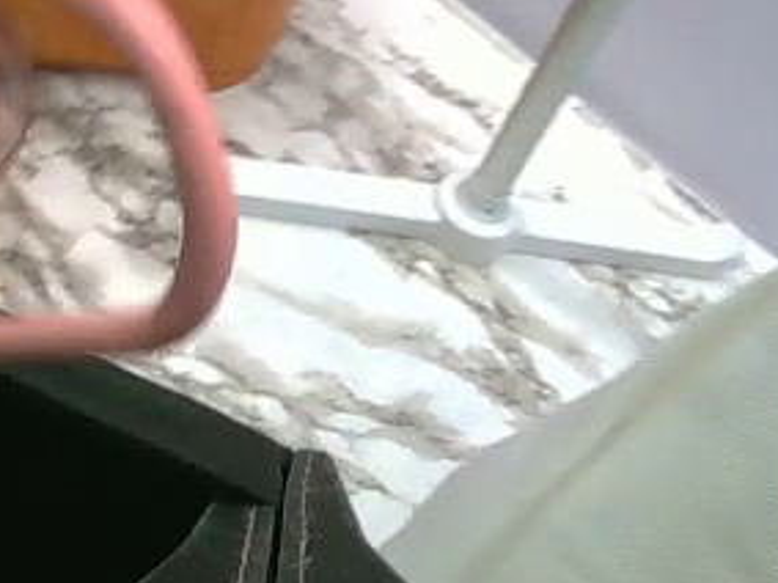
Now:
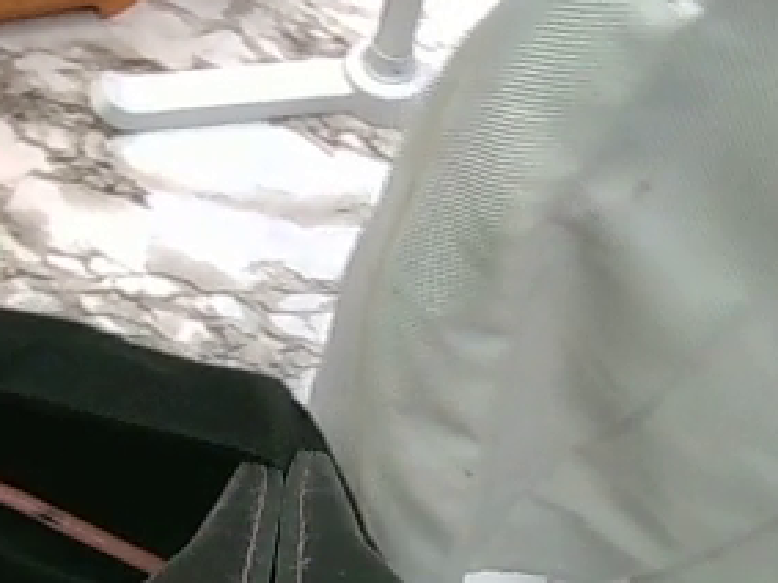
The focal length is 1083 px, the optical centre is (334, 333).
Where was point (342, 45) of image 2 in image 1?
[434, 173]
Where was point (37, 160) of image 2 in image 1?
[105, 217]
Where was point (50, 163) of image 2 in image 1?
[119, 222]
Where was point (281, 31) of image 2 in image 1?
[375, 146]
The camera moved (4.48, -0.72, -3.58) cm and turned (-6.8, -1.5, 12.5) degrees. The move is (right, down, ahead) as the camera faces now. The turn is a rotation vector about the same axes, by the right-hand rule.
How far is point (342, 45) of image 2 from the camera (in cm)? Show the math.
Same point in image 1: (434, 173)
Lens distortion: small
Corrected for the turn = (434, 173) rotated by (6.8, 1.5, -12.5) degrees = (413, 17)
Disparity in x = 413 - 342 = 71 px
Pixels from centre = 413 - 334 = 79 px
Depth = (focal length * move right - pixels from centre * move ahead) / disparity = (1083 * 4.48 - 79 * (-3.58)) / 71 = (4851.84 - (-282.82)) / 71 = 5134.66 / 71 = 72.3 cm
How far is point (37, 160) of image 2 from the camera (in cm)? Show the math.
Same point in image 1: (105, 217)
Lens distortion: small
Corrected for the turn = (105, 217) rotated by (6.8, 1.5, -12.5) degrees = (97, 137)
Disparity in x = 97 - 37 = 60 px
Pixels from centre = 97 - 334 = -237 px
Depth = (focal length * move right - pixels from centre * move ahead) / disparity = (1083 * 4.48 - (-237) * (-3.58)) / 60 = (4851.84 - 848.46) / 60 = 4003.38 / 60 = 66.7 cm
